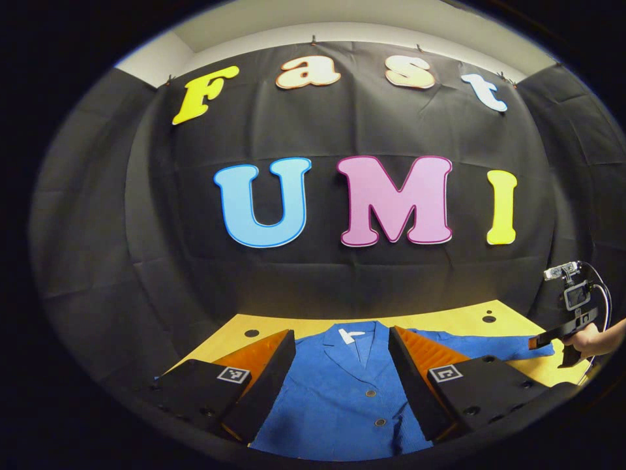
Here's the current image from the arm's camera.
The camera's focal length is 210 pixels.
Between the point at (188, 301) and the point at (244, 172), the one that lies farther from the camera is the point at (188, 301).
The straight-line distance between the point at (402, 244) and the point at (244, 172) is 56.3 cm.
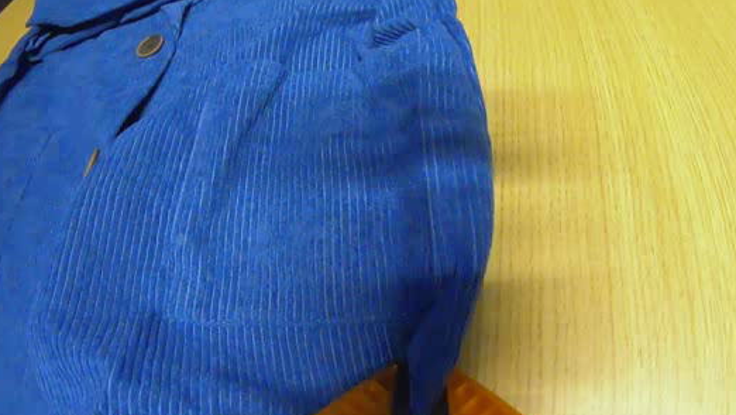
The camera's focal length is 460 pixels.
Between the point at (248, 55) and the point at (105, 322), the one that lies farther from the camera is the point at (248, 55).
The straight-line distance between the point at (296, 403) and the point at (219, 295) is 5.5 cm.
